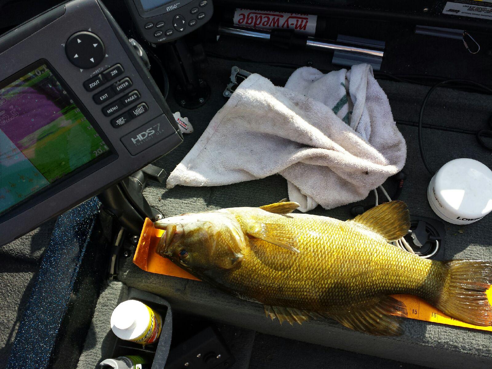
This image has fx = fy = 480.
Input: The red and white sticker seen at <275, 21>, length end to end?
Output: About 14.0 cm.
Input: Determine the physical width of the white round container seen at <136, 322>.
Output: About 6.7 cm.
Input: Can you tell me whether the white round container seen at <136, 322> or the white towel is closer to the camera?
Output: The white round container.
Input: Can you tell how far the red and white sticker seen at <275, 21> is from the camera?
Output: About 83.7 cm.
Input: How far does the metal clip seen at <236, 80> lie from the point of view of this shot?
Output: About 81.0 cm.
